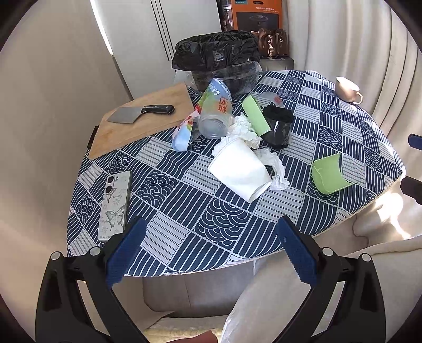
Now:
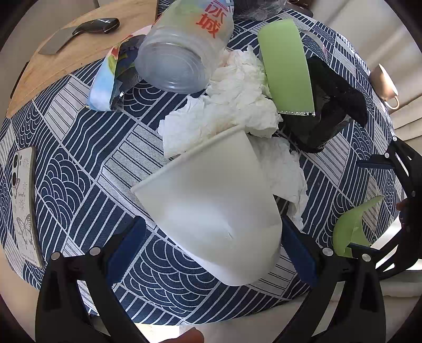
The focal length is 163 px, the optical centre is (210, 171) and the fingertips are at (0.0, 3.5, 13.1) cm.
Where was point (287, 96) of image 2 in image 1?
[259, 128]
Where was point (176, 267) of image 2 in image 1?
[225, 211]
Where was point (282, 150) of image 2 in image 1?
[266, 151]
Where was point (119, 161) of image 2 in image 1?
[194, 170]
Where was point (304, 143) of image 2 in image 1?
[275, 144]
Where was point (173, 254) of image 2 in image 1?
[223, 205]
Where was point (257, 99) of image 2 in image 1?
[247, 131]
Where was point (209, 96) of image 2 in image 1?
[229, 136]
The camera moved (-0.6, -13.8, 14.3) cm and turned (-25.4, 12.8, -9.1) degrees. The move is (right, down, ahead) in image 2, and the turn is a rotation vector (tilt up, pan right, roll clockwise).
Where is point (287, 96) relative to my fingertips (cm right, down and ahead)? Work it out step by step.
In image 1: (259, 128)
Lens distortion: too large to triangulate
Depth ≈ 11.2 cm
Right of the camera ≈ 6.3 cm
Down from the camera ≈ -6.1 cm
Offset = (right, down, depth) − fingertips = (6.3, -6.1, 11.2) − (0.0, 3.5, 13.1) = (6.3, -9.6, -1.9) cm
Between the fingers? no
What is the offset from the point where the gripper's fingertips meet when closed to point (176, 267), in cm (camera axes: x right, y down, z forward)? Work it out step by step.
In image 1: (225, 211)
Lens distortion: too large to triangulate
Depth ≈ 12.3 cm
Right of the camera ≈ -3.0 cm
Down from the camera ≈ 8.4 cm
Offset = (right, down, depth) − fingertips = (-3.0, 8.4, 12.3) − (0.0, 3.5, 13.1) = (-3.0, 4.9, -0.8) cm
Between the fingers? no
